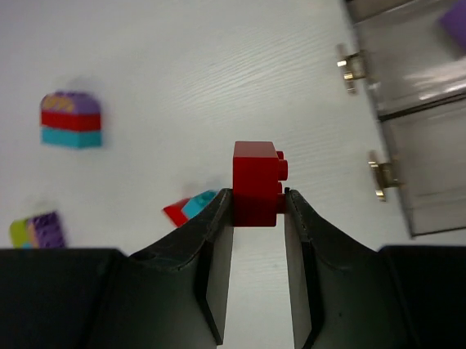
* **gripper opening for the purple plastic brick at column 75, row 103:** 27 mm
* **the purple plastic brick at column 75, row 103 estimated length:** 64 mm
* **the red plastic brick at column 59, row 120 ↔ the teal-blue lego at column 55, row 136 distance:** 22 mm
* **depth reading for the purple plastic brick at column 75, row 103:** 350 mm
